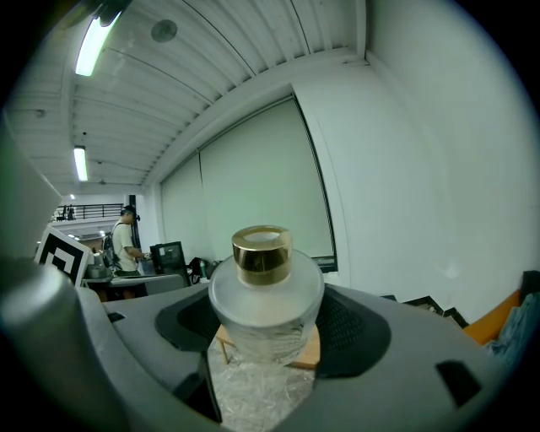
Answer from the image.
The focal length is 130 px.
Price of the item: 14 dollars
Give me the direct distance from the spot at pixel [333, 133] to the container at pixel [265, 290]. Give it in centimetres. about 138.0 centimeters
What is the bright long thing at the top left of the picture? It is a lit ceiling light.
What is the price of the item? 14 dollars
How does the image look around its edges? The view is a wide fisheye one, with dark, rounded corners.
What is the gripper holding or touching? A clear bottle with a gold cap
